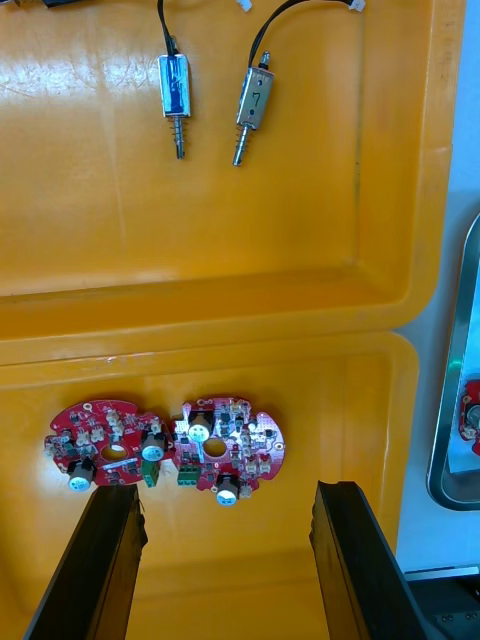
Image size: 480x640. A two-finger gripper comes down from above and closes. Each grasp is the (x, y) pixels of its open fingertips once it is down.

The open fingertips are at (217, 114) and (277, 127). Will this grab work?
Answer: Yes

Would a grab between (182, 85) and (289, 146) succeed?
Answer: No

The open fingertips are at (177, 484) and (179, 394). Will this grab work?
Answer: Yes

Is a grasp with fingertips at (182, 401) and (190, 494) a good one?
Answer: Yes

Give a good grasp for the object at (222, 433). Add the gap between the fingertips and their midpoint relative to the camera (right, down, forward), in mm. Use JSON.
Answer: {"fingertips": [[167, 396], [167, 486]], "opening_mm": 85, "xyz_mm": [-49, 104, 303]}

